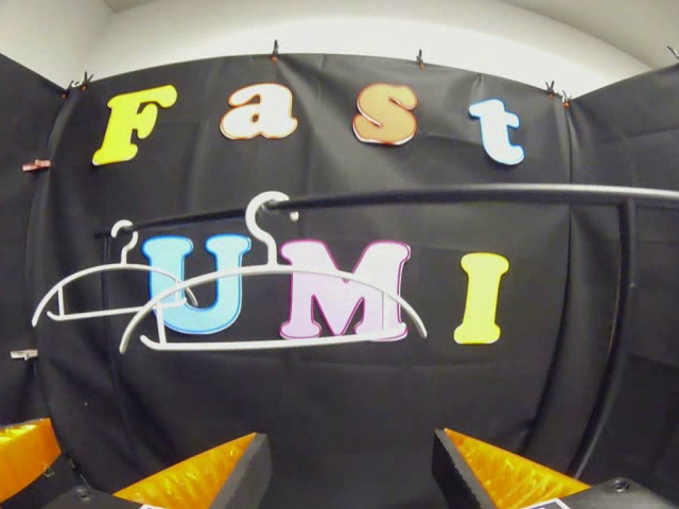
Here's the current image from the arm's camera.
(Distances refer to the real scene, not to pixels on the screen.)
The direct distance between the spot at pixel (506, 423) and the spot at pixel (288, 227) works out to 96.2 cm.
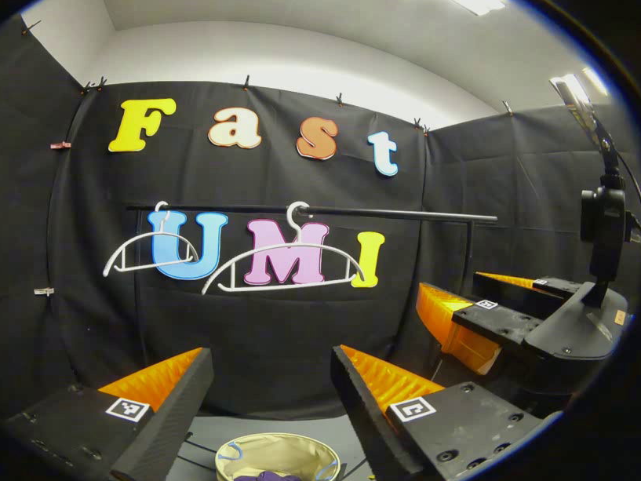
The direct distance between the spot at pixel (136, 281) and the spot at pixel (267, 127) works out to 89.7 cm.
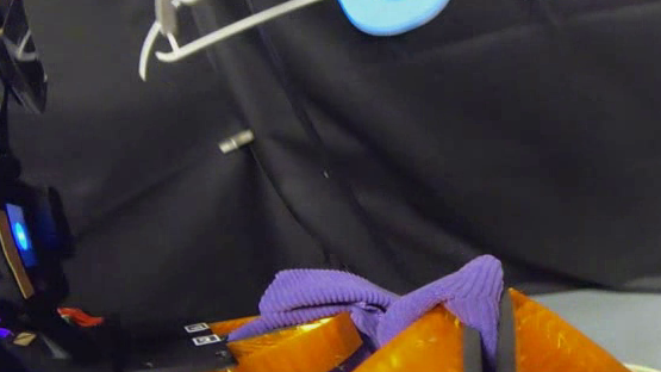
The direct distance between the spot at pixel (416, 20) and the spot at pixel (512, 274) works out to 83.2 cm.
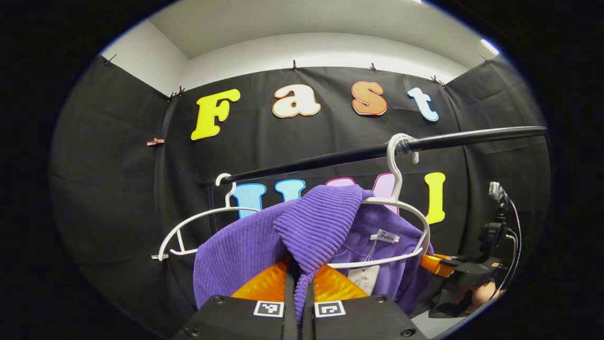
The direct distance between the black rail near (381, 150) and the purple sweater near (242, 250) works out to 19.8 cm.
